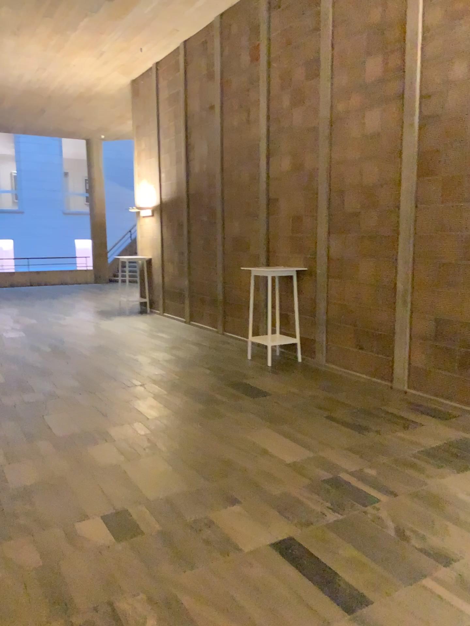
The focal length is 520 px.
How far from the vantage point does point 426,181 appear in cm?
470

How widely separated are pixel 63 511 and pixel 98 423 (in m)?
1.38

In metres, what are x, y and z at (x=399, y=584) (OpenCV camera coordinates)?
(0.74, 1.25, 2.32)

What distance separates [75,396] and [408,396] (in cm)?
316

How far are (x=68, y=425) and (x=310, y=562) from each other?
2.46 m

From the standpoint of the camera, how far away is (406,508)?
295 cm

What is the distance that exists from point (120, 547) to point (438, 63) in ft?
14.9

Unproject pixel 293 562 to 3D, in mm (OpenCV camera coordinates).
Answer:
(286, 1227, 2484)

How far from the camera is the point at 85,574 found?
7.82ft

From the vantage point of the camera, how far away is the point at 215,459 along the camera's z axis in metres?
3.60

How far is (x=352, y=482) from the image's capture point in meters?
3.28

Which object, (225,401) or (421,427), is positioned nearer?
(421,427)

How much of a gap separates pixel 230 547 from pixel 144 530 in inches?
18.6

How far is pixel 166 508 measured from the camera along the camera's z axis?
2955 mm

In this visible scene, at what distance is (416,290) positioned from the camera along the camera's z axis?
489 cm

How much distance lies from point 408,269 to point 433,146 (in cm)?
111

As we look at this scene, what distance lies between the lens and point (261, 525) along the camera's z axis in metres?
2.79

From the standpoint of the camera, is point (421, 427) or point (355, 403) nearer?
point (421, 427)

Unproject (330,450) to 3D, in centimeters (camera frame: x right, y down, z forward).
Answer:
(70, 104, 377)

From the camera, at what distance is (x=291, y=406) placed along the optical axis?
4715mm
